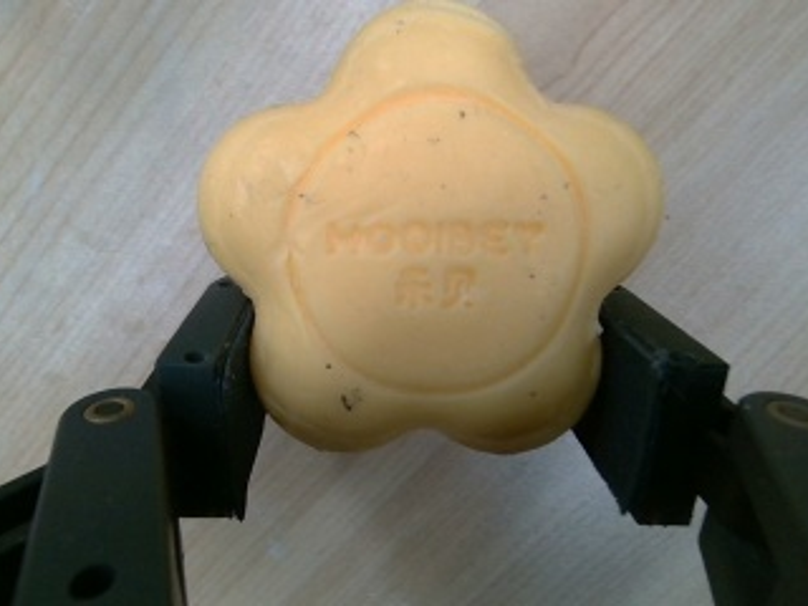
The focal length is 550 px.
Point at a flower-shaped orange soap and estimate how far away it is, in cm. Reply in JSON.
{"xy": [433, 205], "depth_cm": 5.8}
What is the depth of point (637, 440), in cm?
7.0
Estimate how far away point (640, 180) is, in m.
0.062
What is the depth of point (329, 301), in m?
0.061
